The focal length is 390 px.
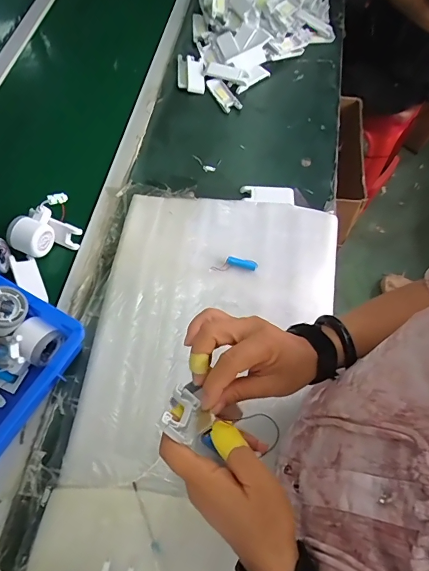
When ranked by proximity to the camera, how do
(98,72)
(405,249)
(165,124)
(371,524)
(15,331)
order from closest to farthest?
(371,524) < (15,331) < (165,124) < (98,72) < (405,249)

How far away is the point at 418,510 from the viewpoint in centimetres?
22.9

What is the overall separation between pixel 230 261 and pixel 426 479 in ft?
1.546

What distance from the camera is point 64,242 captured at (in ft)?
2.235

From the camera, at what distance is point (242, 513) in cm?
27.9

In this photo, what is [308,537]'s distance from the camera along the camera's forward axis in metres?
0.304

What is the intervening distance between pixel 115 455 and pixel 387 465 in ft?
1.279

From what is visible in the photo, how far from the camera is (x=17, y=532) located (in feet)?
1.631

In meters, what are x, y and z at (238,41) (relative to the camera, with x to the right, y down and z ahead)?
(0.056, -0.558, 0.894)

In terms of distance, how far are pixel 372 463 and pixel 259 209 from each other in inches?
20.73

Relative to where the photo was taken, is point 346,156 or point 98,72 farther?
point 346,156

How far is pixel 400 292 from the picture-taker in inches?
16.60

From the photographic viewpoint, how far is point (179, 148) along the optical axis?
0.794 m

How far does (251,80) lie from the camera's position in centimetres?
87.5

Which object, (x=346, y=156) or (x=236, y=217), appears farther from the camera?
(x=346, y=156)

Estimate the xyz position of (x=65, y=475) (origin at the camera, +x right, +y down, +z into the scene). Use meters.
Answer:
(-0.198, 0.254, 0.524)

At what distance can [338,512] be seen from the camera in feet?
0.946

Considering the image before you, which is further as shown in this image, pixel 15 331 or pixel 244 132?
pixel 244 132

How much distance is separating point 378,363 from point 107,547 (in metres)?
0.420

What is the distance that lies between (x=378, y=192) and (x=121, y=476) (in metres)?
1.587

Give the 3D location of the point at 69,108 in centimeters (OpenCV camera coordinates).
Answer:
(-35.1, -42.8, 94.9)

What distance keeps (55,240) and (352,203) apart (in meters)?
0.711

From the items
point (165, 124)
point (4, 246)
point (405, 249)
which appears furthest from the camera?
point (405, 249)
